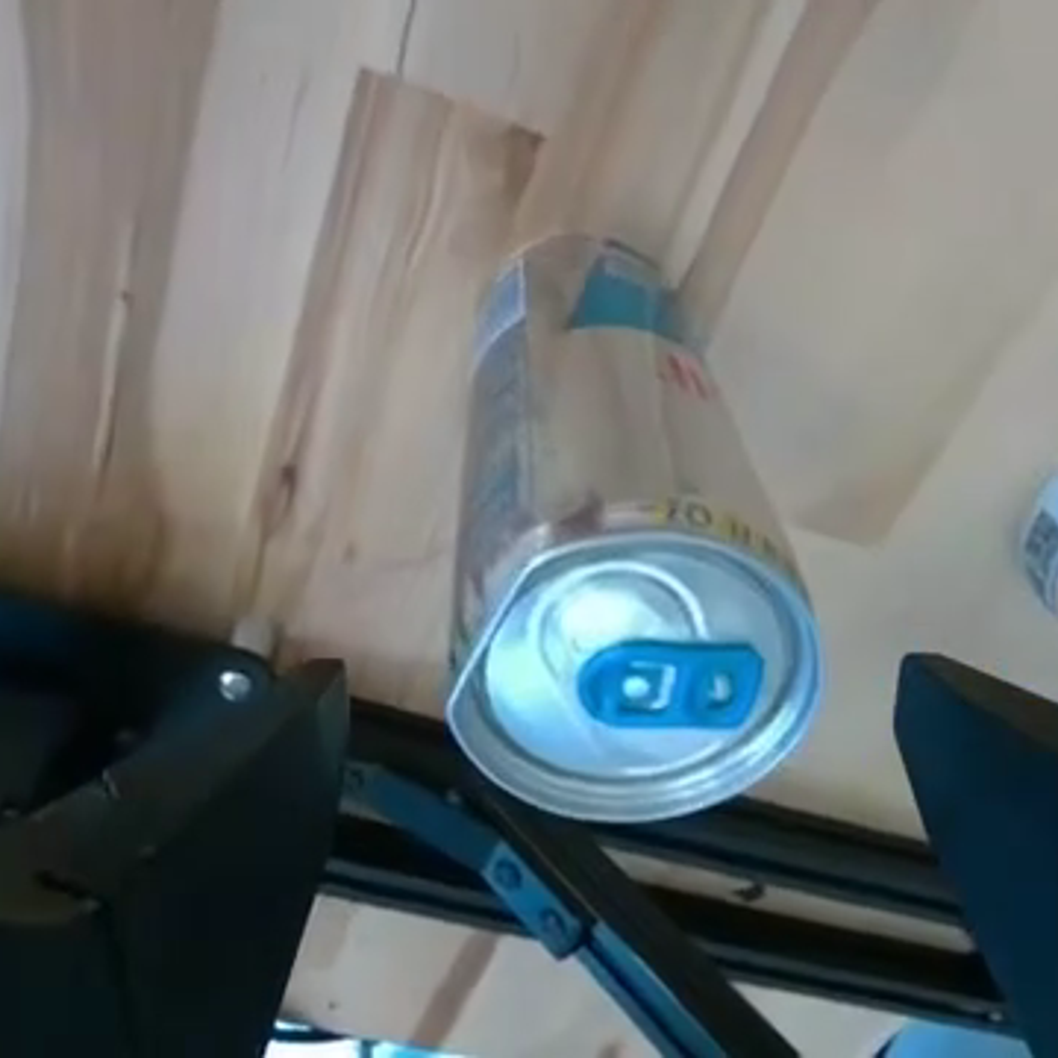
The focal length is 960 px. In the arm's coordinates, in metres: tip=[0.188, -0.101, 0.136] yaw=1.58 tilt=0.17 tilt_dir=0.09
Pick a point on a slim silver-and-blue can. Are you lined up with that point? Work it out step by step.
Slim silver-and-blue can: at (583, 412)
Going straight down, the gripper lands at: (619, 609)
Error right in the picture ≈ -0.004 m
Error up in the picture ≈ 0.016 m
Picture right, in the arm's axes = (cos(yaw), sin(yaw)) = (cos(1.58), sin(1.58)) = (-0.009, 1.000)
Picture up, in the arm's axes = (-sin(yaw), cos(yaw)) = (-1.000, -0.009)
Move = error right · picture right + error up · picture up = -0.004 · (-0.009, 1.000) + 0.016 · (-1.000, -0.009) = (-0.016, -0.004) m
Target = tip + move = (0.188, -0.101) + (-0.016, -0.004) = (0.172, -0.105) m
Length of the move = √((-0.016)² + (-0.004)²) = 0.016 m
Lined up (within 0.02 m)? 0.016 < 0.02, so yes
